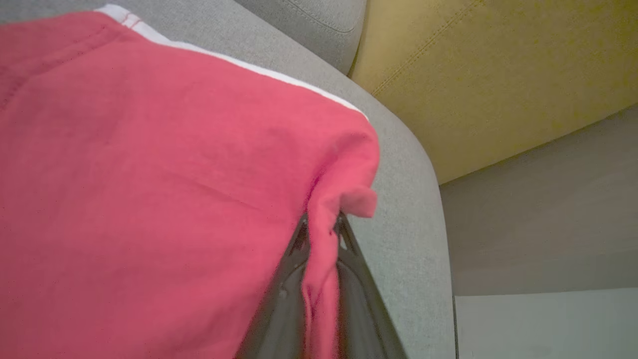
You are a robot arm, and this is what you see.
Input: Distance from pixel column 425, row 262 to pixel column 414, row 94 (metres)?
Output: I'd say 0.241 m.
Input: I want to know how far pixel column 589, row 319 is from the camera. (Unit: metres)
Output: 0.457 m or so.
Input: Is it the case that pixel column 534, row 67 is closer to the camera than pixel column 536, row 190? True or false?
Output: True
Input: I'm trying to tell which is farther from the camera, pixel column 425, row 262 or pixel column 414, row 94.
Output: I think pixel column 414, row 94.
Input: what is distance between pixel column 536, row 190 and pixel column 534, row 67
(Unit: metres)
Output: About 0.219 m.
